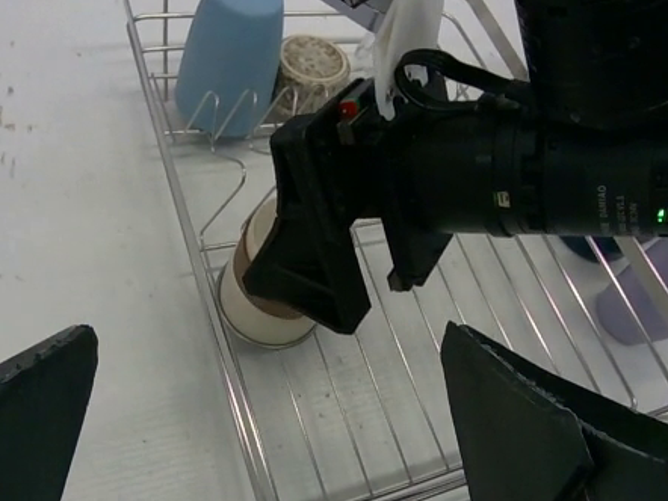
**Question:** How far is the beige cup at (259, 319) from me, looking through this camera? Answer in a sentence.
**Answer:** From the lens, the beige cup at (259, 319) is about 0.362 m away.

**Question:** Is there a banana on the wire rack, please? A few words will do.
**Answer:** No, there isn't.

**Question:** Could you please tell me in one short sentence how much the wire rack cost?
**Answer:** I can't tell the rack's price from this photo.

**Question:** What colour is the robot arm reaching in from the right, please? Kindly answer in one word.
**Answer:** Black

